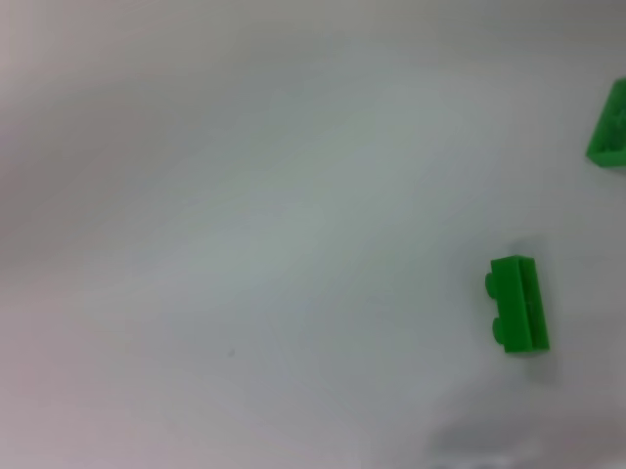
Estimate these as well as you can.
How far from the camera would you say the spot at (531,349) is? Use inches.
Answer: 7.9 in.
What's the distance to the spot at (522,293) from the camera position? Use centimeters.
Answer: 20.5 cm.
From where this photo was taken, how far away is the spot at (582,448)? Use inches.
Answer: 8.0 in.
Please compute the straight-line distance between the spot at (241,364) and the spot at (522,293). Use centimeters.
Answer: 10.3 cm.
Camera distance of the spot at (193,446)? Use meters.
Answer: 0.214 m.
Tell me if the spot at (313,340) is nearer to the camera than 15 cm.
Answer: No.
